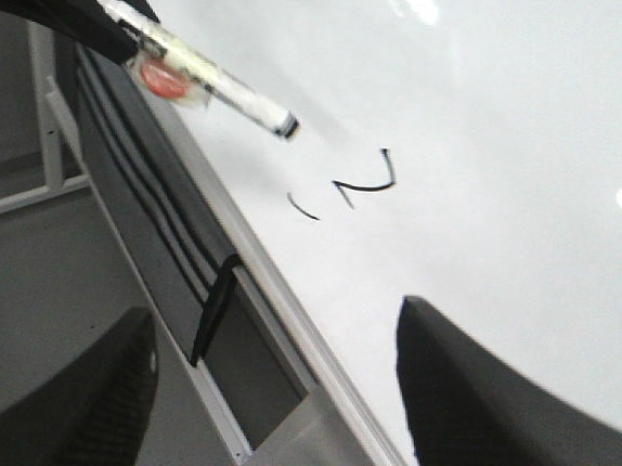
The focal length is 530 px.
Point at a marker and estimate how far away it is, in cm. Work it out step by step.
Location: (159, 42)
Endpoints: (99, 2), (295, 132)
Apparent size = √((295 - 99)² + (132 - 2)²) = 235 px
Real size ≈ 10.8 cm
Depth = focal length × real size / apparent size = 530 × 10.8 / 235 = 24.4 cm
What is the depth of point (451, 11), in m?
0.32
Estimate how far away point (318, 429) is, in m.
0.47
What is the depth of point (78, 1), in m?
0.23
